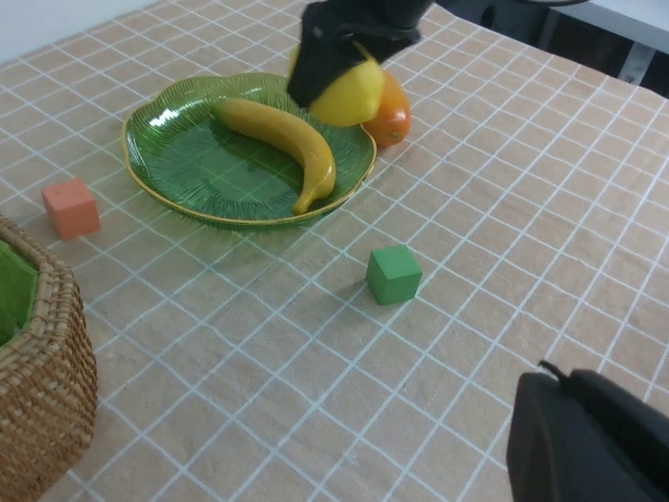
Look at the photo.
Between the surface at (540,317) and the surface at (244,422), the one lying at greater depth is the surface at (540,317).
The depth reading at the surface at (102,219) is 577 mm.
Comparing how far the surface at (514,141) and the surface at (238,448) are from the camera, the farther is the surface at (514,141).
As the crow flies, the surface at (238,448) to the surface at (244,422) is 20 mm.
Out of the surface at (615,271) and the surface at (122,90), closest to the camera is the surface at (615,271).
